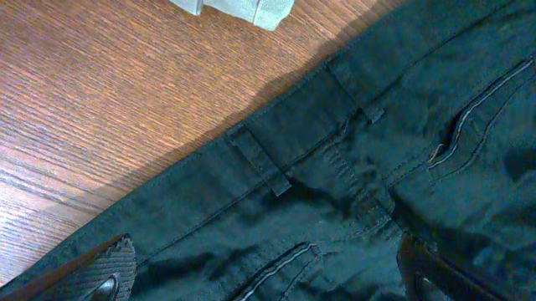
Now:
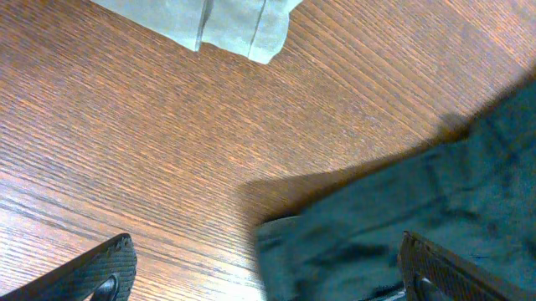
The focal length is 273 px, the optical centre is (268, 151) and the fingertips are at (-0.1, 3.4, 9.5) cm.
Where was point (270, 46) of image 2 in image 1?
[277, 9]
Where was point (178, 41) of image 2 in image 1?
[178, 3]
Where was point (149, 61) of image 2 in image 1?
[148, 26]
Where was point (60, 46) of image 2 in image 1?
[51, 8]
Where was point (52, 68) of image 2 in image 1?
[43, 32]
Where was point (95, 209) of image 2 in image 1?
[92, 183]
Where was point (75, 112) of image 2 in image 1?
[70, 80]
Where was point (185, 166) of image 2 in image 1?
[187, 140]
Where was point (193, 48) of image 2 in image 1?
[193, 12]
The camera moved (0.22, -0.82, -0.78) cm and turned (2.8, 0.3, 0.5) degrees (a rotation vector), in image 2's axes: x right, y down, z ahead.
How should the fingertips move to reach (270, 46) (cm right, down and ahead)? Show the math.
Same point in image 1: (277, 9)
Lens distortion: small
With the camera's turn undone = (277, 9) rotated by (-2.8, -0.3, -0.5) degrees = (274, 25)
Shift in y = 25 - 46 = -21 px
Pixels from centre = 25 - 151 = -126 px
Depth = (focal length × move down - pixels from centre × move ahead) / shift = (273 × (-0.82) - (-126) × (-0.78)) / (-21) = (-223.86 - 98.28) / (-21) = -322.14 / (-21) = 15.3 cm
Right of the camera = (x - centre x) × depth / focal length = (270 - 268) × 15.3 / 273 = 0.1 cm
Down from the camera = (y - centre y) × depth / focal length = (46 - 151) × 15.3 / 273 = -5.9 cm
Offset = (right, down, depth) - fingertips = (0.1, -5.9, 15.3) - (-0.1, 3.4, 9.5) = (0.2, -9.3, 5.8) cm
Would closing now pinch that exact spot? no
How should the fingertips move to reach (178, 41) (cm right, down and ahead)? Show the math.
Same point in image 1: (178, 3)
Lens distortion: small
With the camera's turn undone = (178, 3) rotated by (-2.8, -0.3, -0.5) degrees = (177, 20)
Shift in y = 20 - 41 = -21 px
Pixels from centre = 20 - 151 = -131 px
Depth = (focal length × move down - pixels from centre × move ahead) / shift = (273 × (-0.82) - (-131) × (-0.78)) / (-21) = (-223.86 - 102.18) / (-21) = -326.04 / (-21) = 15.5 cm
Right of the camera = (x - centre x) × depth / focal length = (178 - 268) × 15.5 / 273 = -5.1 cm
Down from the camera = (y - centre y) × depth / focal length = (41 - 151) × 15.5 / 273 = -6.2 cm
Offset = (right, down, depth) - fingertips = (-5.1, -6.2, 15.5) - (-0.1, 3.4, 9.5) = (-5.0, -9.6, 6.0) cm
Would closing now pinch that exact spot? no
